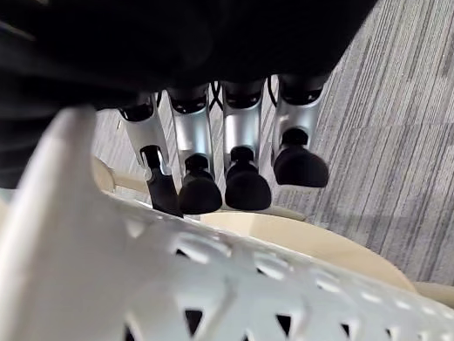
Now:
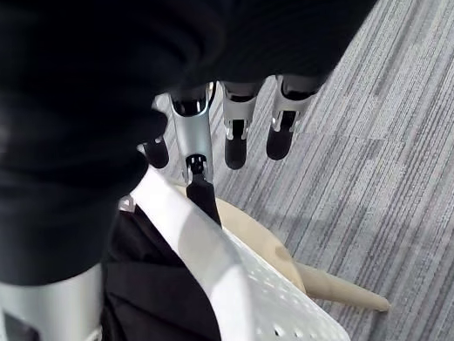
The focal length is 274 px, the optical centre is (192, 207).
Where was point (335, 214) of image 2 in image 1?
[420, 208]
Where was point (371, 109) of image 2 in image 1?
[442, 91]
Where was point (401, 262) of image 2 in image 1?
out of view
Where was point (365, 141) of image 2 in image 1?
[441, 126]
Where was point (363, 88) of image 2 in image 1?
[428, 70]
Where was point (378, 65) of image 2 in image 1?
[441, 43]
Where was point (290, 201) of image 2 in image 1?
[365, 200]
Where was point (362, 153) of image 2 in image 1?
[440, 140]
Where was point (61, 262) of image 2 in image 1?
on the gripper
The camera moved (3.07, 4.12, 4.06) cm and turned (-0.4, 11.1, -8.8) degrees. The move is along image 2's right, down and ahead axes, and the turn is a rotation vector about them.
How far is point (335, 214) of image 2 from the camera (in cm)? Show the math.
Match in image 1: (420, 208)
Lens distortion: small
With the camera's turn undone = (420, 208) rotated by (0.4, -11.1, 8.8) degrees = (340, 233)
Parallax in y = 233 - 214 = 19 px
Pixels from centre = 233 - 207 = 26 px
Depth = (focal length × move down - pixels from centre × move ahead) / parallax = (274 × 4.12 - 26 × 4.06) / 19 = (1128.88 - 105.56) / 19 = 1023.32 / 19 = 53.9 cm
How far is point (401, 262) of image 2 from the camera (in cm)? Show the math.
Match in image 1: out of view, so can't triangulate
Depth by eye ≈ 43.7 cm
